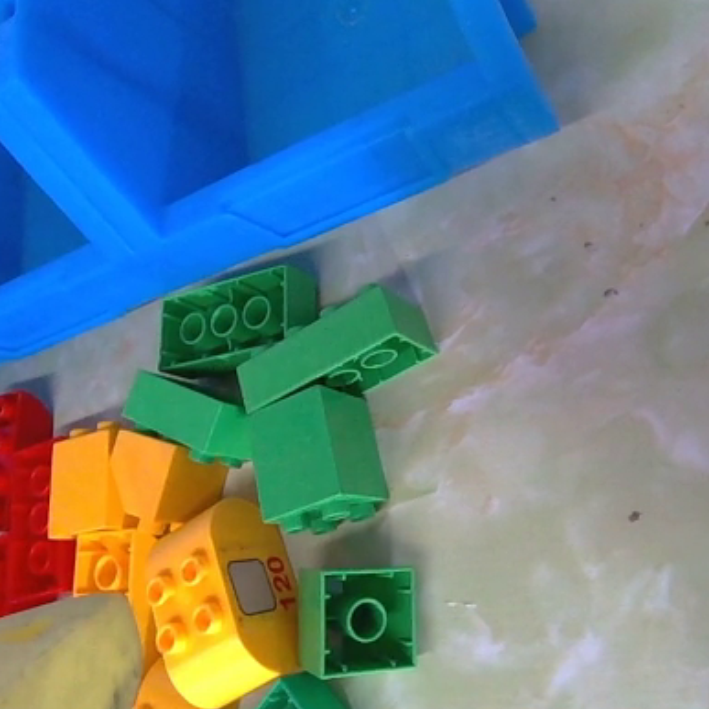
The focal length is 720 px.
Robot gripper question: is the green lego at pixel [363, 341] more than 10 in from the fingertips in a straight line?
No

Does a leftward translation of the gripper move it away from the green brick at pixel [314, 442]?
No

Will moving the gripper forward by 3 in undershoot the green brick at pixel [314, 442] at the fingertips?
Yes

